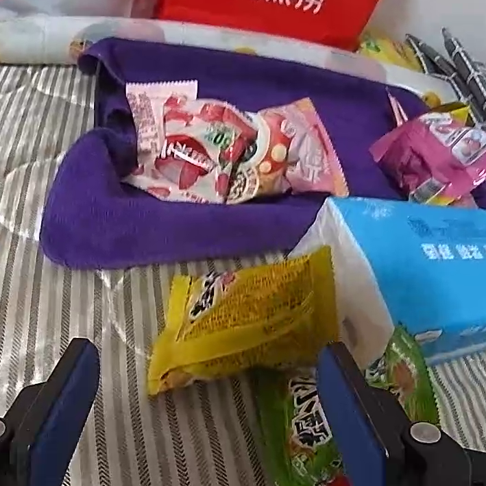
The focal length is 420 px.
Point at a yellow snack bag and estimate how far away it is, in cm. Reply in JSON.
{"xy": [266, 316], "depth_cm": 16.3}
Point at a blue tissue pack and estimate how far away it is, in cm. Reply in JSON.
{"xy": [445, 272], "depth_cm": 18.8}
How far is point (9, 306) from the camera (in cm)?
19.0
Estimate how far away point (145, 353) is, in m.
0.193
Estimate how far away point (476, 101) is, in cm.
43.5
